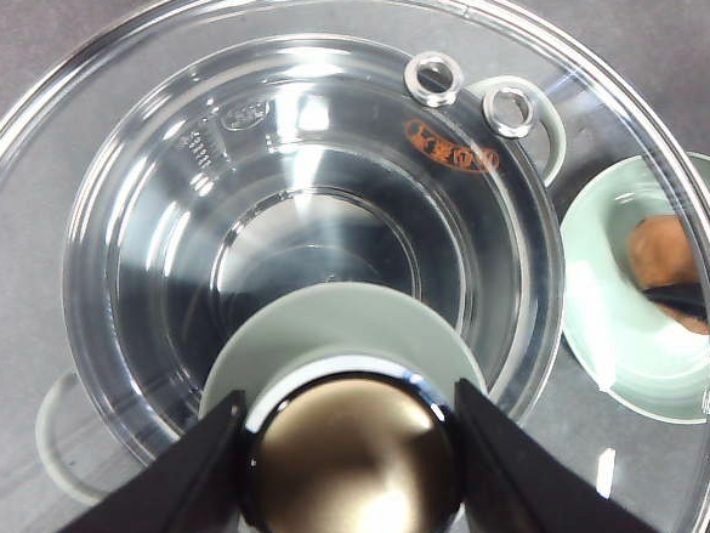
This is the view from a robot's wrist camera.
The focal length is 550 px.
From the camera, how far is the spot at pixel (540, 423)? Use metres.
0.407 metres.
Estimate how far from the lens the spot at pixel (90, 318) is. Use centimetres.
26.3 centimetres.
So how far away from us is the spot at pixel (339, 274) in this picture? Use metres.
0.373 metres.
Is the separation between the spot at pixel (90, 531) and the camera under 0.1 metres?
Yes.
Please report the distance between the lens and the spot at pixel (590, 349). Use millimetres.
411 millimetres.
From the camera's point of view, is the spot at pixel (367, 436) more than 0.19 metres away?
No.
